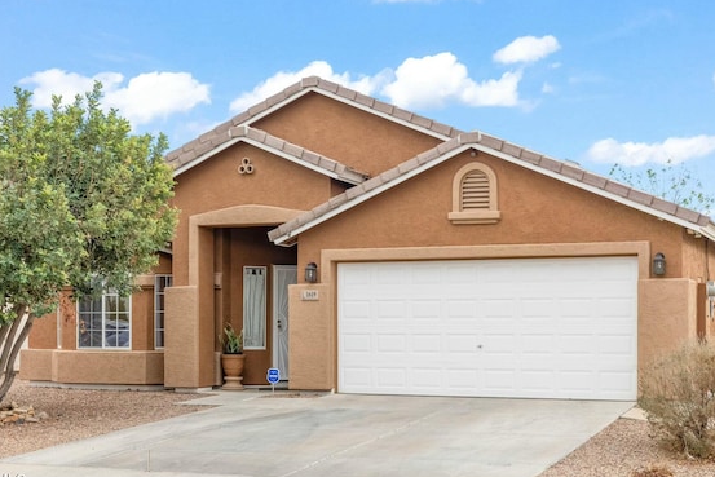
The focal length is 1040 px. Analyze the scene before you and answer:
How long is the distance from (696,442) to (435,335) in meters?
6.64

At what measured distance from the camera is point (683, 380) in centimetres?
1118

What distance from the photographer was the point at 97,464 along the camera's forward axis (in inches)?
459

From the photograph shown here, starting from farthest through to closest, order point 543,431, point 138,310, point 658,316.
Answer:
point 138,310 → point 658,316 → point 543,431

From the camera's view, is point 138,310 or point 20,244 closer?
point 20,244

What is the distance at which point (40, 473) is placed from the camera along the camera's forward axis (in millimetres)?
11221

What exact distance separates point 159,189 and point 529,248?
19.4ft

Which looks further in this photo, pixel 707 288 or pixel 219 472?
pixel 707 288

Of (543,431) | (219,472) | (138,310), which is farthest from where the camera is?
(138,310)

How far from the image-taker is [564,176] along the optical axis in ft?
53.9

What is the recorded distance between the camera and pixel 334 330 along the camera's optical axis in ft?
59.1

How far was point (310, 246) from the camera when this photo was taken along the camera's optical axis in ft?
59.7

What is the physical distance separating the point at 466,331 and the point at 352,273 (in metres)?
2.25

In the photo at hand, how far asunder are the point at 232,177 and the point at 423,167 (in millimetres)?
3982

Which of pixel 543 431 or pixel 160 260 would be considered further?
pixel 160 260

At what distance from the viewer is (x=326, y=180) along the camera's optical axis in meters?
18.8

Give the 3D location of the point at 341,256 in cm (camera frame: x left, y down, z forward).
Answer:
(27, 31, 1791)

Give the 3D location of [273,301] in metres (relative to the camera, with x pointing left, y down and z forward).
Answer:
(1.65, 1.25, 20.54)

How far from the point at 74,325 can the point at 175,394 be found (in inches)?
118

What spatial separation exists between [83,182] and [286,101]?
6784 millimetres

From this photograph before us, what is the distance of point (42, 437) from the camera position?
13972 mm

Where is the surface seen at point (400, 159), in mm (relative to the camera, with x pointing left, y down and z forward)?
(-843, -1560, 20638)

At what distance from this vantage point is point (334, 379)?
18.1 m
